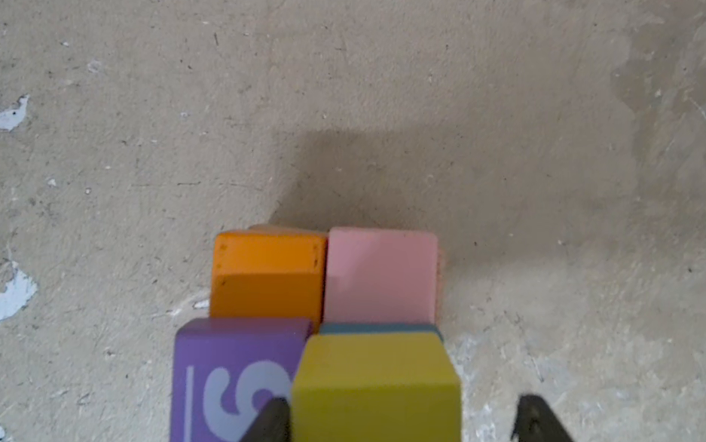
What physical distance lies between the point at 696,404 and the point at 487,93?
0.422 ft

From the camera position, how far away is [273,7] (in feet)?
0.600

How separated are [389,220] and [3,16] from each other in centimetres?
15.3

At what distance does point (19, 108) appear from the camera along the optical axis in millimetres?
185

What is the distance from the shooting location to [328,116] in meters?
0.183

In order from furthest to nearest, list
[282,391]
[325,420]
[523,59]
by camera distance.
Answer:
[523,59], [282,391], [325,420]

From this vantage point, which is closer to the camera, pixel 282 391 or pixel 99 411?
pixel 282 391

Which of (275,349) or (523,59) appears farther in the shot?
(523,59)

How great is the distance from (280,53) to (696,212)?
0.541 ft

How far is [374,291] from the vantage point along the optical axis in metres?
0.138

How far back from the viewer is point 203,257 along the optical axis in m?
0.185

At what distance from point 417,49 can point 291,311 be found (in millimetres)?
100

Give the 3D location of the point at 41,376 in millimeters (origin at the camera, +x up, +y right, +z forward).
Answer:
(-45, -100, 187)

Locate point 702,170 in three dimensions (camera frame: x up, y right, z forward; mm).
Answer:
(18, 133, 181)

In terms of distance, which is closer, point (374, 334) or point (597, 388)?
point (374, 334)

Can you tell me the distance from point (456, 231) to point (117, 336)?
11.9cm

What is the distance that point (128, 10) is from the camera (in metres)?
0.184

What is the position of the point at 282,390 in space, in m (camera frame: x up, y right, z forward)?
(-0.035, -0.015, 0.125)

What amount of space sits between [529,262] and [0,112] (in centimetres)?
19.2

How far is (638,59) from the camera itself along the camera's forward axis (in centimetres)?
18.0

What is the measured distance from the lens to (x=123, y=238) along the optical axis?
0.185 m

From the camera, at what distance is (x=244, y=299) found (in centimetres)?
14.0

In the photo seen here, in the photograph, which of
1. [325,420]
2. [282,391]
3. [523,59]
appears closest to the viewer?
[325,420]
